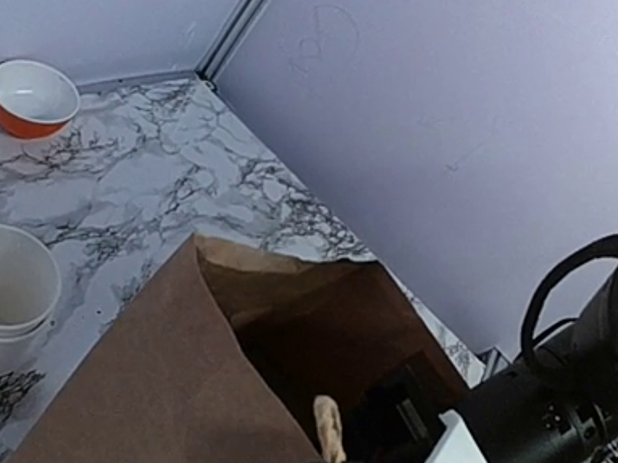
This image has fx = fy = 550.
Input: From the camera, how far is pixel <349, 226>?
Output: about 96.5 centimetres
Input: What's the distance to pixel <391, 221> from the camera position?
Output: about 92.2 centimetres
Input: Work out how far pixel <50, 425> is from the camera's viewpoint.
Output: about 26.8 centimetres
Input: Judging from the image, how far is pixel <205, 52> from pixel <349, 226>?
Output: about 41.0 centimetres
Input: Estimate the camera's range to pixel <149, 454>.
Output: about 20.9 centimetres
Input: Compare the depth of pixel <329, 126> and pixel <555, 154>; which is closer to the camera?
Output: pixel <555, 154>
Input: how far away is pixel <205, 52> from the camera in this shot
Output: about 94.4 centimetres
